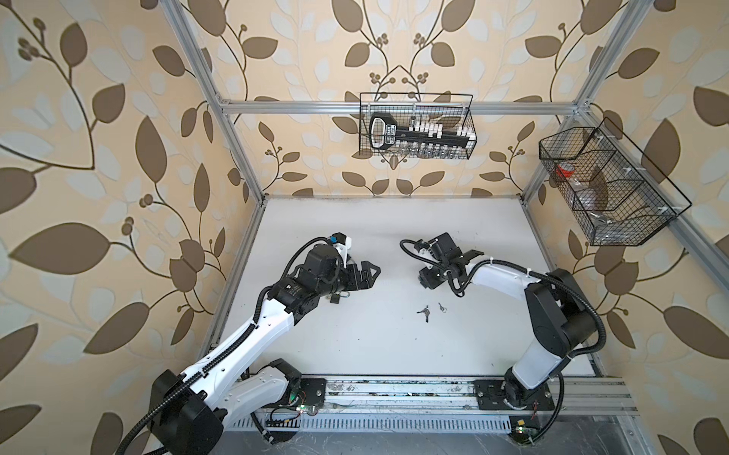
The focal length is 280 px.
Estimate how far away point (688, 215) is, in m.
0.611
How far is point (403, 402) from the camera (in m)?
0.743
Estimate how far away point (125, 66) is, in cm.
62.3
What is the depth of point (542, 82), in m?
0.886
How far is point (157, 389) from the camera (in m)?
0.400
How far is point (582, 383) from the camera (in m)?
0.782
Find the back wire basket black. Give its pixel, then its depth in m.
(392, 126), 0.840 m
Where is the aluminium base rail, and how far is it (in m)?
(377, 395), 0.760 m
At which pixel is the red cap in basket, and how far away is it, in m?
(565, 169), 0.893 m
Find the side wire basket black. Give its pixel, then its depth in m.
(618, 197), 0.743 m
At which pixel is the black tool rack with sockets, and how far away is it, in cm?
(420, 139), 86.7 cm
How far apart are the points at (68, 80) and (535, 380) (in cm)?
108.7
